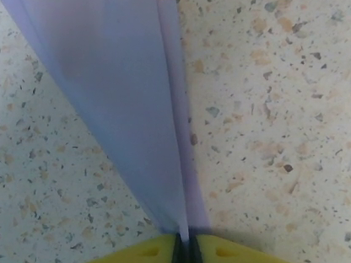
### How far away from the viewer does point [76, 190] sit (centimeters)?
10.7 centimeters

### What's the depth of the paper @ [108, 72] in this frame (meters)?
0.104 meters

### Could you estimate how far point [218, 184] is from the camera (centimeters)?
9.2 centimeters

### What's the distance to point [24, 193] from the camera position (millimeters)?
113 millimeters

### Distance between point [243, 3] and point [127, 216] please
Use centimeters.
7.2 centimeters

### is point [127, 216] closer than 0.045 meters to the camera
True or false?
false

